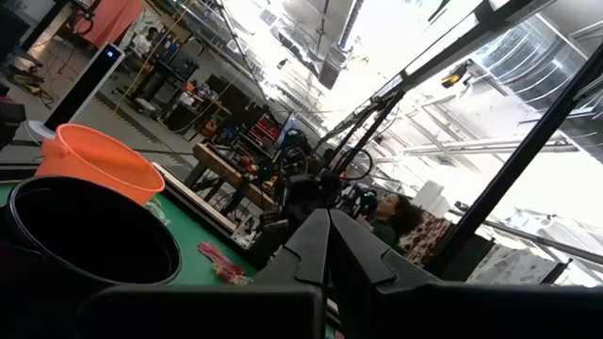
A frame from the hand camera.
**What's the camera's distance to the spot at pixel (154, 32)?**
467 centimeters

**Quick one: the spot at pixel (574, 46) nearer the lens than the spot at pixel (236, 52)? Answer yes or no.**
Yes

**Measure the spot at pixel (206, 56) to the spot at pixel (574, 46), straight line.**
455 centimeters

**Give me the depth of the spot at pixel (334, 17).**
429 centimeters

